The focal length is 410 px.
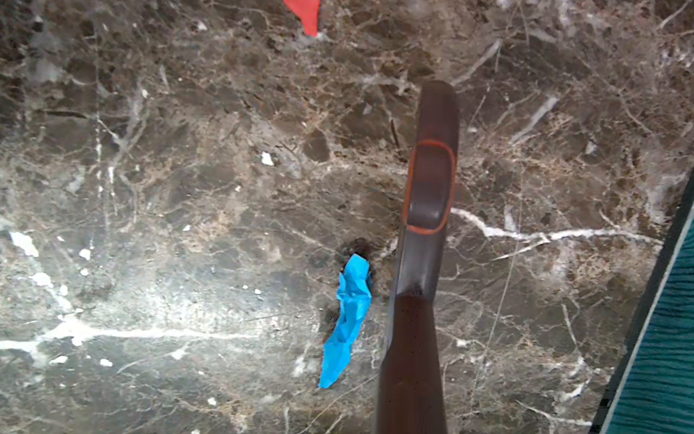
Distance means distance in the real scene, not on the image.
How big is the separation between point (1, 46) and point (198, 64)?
0.283 feet

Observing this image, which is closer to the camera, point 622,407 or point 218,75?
point 218,75

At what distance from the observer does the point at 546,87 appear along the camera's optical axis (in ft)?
0.889

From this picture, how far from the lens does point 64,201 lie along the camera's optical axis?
0.834ft

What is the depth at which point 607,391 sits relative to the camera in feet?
1.151

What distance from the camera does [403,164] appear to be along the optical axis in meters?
0.269

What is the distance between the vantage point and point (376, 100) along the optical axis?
0.858 feet

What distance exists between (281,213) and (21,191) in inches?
5.20

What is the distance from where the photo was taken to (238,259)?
270 mm

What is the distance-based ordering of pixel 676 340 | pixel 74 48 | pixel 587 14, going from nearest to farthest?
1. pixel 74 48
2. pixel 587 14
3. pixel 676 340

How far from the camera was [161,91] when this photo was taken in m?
0.250

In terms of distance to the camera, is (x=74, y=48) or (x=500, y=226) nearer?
(x=74, y=48)

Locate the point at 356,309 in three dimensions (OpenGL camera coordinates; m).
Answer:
(0.007, -0.060, -0.275)

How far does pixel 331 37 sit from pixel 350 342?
0.587 feet

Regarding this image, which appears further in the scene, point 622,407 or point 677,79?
point 622,407

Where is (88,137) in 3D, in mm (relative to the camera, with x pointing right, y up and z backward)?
(-134, 36, -250)

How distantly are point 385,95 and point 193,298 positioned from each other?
16.8cm

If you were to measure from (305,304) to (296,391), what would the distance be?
64mm

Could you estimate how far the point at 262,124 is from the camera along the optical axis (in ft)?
0.845

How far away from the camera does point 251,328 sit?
279 mm

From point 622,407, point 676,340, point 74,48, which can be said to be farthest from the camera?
point 622,407

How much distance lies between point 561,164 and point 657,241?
0.116 metres

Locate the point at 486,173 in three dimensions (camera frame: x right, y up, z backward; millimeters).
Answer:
(97, 27, -276)
